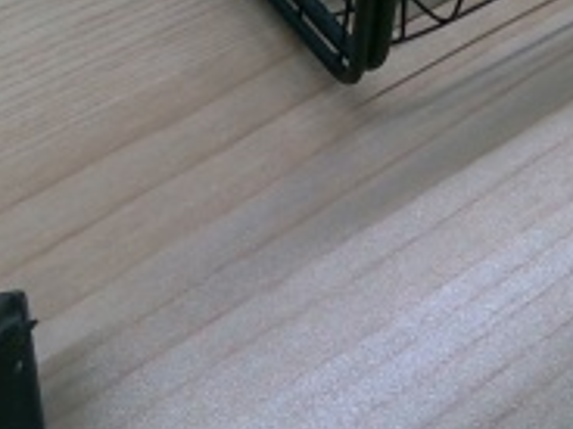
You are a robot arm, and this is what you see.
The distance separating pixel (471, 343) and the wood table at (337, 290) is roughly 2.2 cm.
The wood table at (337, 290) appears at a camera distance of 10.6 cm.
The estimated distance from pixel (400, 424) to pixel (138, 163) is 6.3 cm.
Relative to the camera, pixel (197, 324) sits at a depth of 10.3 cm.
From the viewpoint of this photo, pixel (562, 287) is 10.5 cm away.
